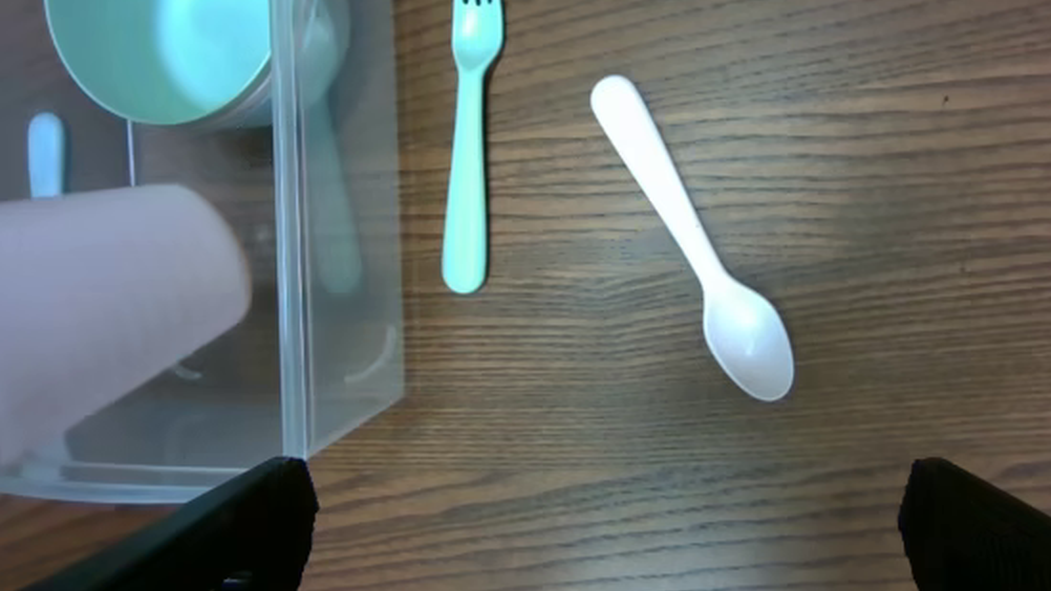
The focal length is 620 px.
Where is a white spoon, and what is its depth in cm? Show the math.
Position in the image: (742, 324)
Endpoints: (596, 86), (782, 396)
Apparent size = sqrt((782 - 596)^2 + (396 - 86)^2) = 362 px
Physical size ≈ 16.0 cm
Depth = focal length * physical size / apparent size = 620 * 16.0 / 362 = 27.4 cm
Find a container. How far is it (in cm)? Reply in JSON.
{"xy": [295, 375], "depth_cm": 21.5}
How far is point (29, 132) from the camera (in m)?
0.35
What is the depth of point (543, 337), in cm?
29.7
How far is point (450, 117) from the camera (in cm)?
30.3
